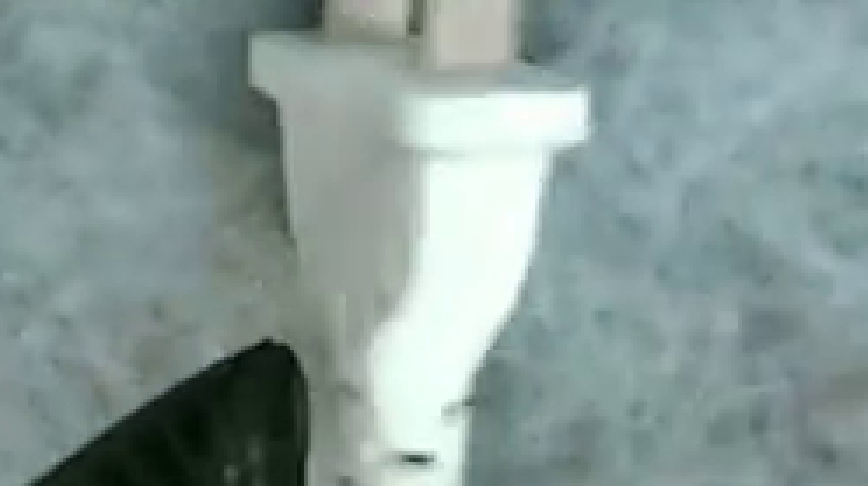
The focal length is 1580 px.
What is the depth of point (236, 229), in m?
0.137
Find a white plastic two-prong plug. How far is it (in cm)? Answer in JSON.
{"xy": [428, 134], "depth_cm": 11.5}
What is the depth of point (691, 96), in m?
0.130
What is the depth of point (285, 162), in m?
0.134
